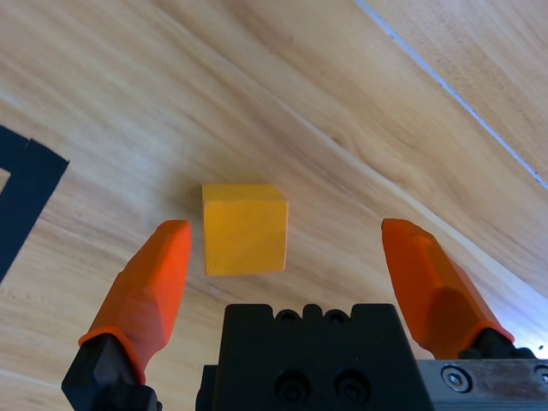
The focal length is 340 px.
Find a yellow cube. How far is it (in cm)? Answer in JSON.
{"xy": [244, 228], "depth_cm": 16.0}
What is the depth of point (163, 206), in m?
0.187
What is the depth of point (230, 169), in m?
0.190
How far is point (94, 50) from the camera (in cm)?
15.8
